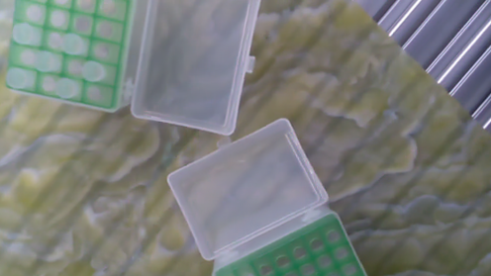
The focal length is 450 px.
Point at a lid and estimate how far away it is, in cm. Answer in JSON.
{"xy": [196, 59], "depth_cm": 49.2}
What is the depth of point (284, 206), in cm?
52.9
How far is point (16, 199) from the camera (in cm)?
50.1
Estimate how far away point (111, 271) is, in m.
0.525
